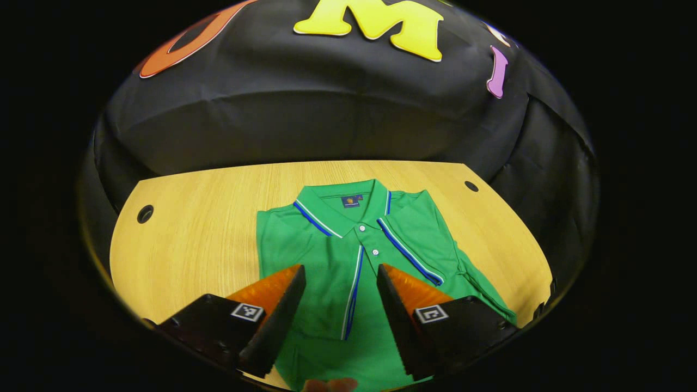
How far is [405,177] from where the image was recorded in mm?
390

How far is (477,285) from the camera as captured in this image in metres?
0.170

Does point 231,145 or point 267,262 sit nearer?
point 267,262

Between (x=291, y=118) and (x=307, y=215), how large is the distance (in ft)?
0.727

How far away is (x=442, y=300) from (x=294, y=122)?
14.77 inches

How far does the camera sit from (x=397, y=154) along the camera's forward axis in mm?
449

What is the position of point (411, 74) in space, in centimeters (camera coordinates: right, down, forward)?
(14.1, -30.7, 26.5)

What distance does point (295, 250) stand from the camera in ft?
0.688

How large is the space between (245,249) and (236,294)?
0.415 ft

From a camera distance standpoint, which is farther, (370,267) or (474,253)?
(474,253)

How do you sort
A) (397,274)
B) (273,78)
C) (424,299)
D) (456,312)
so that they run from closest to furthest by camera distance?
(456,312), (424,299), (397,274), (273,78)

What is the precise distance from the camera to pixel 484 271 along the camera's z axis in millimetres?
198

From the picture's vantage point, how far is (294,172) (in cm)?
34.5

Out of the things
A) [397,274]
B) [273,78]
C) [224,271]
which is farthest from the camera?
[273,78]

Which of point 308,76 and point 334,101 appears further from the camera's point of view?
point 334,101

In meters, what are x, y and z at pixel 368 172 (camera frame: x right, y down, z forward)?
(0.050, -0.067, 0.383)

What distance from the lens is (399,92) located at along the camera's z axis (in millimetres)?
300

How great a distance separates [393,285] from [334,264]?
0.355 feet

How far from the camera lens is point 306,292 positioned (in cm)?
16.8

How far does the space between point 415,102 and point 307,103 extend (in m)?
0.244

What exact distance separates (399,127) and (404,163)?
0.117m

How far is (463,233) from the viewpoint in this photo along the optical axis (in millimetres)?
266

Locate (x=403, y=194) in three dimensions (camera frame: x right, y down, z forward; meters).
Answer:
(0.112, -0.010, 0.328)
